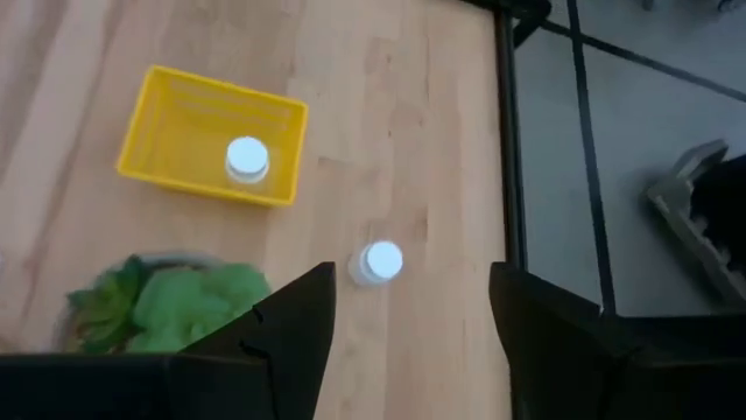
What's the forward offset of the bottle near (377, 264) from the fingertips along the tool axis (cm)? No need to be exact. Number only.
23

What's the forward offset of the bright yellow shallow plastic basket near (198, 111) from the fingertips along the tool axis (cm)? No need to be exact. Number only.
32

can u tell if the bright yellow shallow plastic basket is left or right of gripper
left

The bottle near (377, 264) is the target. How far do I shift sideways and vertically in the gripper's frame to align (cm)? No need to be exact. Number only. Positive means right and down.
[-1, 12]

